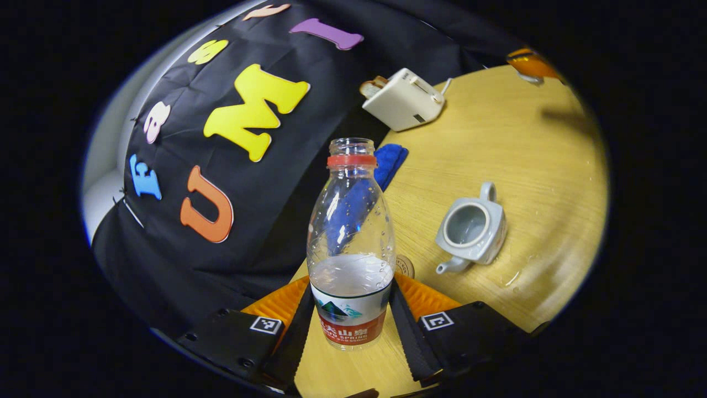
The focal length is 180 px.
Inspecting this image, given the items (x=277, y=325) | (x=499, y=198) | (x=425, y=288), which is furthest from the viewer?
(x=499, y=198)

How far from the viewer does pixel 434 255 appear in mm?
183

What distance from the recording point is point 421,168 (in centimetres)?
31.2

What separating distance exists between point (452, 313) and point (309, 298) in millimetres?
89

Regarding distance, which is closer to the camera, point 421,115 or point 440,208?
point 440,208

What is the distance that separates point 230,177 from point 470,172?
0.649 m

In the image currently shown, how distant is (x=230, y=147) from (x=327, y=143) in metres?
0.335

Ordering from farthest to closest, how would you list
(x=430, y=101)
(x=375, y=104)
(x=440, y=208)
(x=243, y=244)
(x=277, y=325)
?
(x=243, y=244), (x=375, y=104), (x=430, y=101), (x=440, y=208), (x=277, y=325)

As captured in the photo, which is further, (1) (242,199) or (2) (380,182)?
(1) (242,199)

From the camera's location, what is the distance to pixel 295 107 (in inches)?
18.14

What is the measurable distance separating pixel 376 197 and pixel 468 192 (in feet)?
0.529

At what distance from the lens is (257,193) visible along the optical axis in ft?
1.702

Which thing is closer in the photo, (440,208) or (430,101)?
(440,208)

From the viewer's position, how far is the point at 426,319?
62 mm

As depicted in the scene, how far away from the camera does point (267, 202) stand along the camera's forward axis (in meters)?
0.531

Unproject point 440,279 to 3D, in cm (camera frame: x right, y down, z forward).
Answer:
(9.3, 9.2, 15.4)

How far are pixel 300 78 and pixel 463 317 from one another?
27.04 inches

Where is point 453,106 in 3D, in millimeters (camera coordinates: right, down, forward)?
(244, -261, 315)

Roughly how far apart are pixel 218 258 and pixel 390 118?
2.843 ft

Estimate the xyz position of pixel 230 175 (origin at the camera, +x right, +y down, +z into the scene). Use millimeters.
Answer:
(-412, -104, 490)

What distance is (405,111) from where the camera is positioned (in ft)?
1.189

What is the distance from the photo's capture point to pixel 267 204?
53.2 centimetres

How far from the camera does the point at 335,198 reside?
3.78 inches
